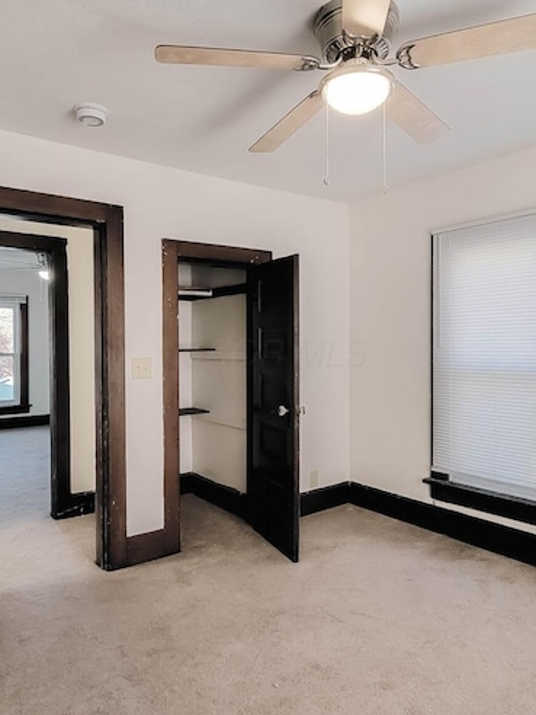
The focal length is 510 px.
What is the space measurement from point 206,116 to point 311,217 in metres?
1.72

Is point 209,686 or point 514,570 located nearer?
point 209,686

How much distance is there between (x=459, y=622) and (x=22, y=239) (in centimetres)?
414

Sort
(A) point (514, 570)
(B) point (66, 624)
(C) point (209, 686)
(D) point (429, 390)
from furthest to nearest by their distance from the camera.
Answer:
(D) point (429, 390)
(A) point (514, 570)
(B) point (66, 624)
(C) point (209, 686)

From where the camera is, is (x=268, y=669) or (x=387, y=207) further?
(x=387, y=207)

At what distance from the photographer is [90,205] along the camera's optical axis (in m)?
3.08

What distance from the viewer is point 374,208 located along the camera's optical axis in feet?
13.7

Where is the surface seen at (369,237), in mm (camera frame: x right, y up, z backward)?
(853, 1003, -4232)

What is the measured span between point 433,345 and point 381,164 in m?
1.33

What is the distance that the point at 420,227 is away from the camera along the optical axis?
12.6 feet

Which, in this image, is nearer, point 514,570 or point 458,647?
point 458,647

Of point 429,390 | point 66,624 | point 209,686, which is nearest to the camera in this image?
point 209,686

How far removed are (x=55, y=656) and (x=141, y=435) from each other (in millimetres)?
1325

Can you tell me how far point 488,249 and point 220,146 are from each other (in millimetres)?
1874

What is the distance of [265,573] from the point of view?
3.15m

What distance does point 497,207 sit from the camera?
11.0ft

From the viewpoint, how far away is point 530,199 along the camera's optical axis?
10.4 feet

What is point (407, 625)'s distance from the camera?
8.37 feet

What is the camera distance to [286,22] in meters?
1.82

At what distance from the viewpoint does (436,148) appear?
3.10m

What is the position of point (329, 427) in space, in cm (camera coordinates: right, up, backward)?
(52, -59, -430)

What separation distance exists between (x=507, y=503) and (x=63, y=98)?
136 inches

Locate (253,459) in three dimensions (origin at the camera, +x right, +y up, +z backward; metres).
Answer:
(-0.11, -0.79, -3.96)
